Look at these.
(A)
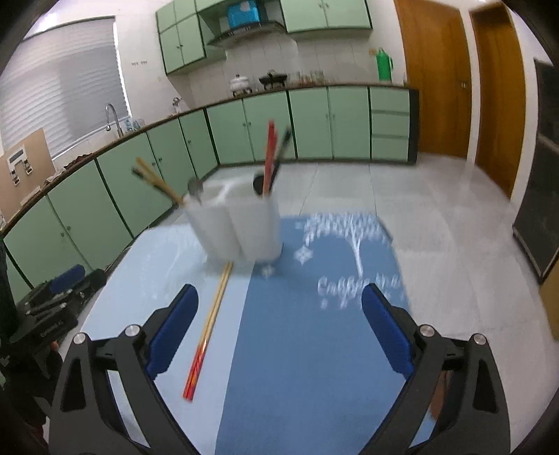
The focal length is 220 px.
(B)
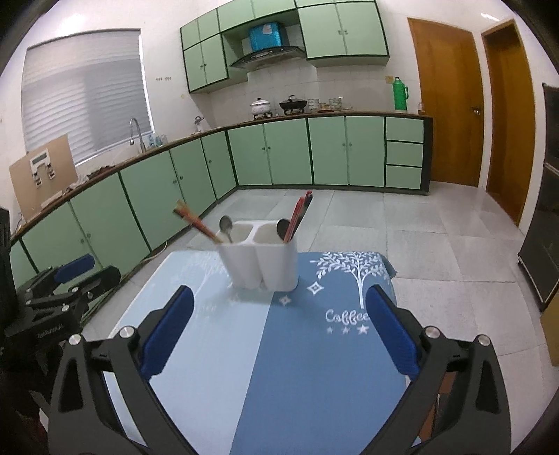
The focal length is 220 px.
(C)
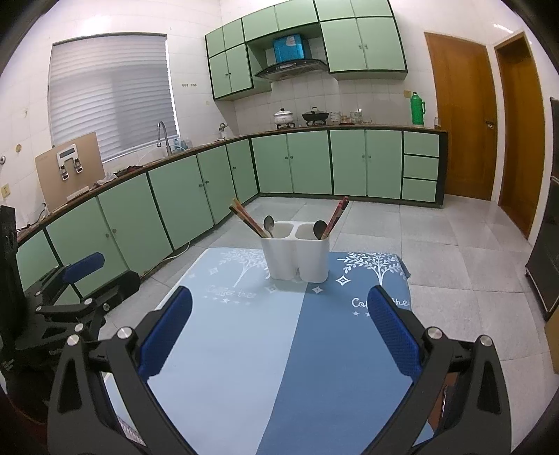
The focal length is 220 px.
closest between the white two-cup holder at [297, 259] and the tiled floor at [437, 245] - The white two-cup holder
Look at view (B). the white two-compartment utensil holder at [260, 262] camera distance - 378mm
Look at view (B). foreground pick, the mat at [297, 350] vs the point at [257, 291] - The mat at [297, 350]
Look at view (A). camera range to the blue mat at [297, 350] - 222mm
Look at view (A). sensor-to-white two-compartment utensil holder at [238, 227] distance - 314mm
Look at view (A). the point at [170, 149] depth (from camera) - 1604mm
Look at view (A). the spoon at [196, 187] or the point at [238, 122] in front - The spoon at [196, 187]
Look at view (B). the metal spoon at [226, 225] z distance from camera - 415mm
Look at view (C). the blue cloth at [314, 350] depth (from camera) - 323mm
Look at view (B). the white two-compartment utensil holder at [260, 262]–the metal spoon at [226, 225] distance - 104mm
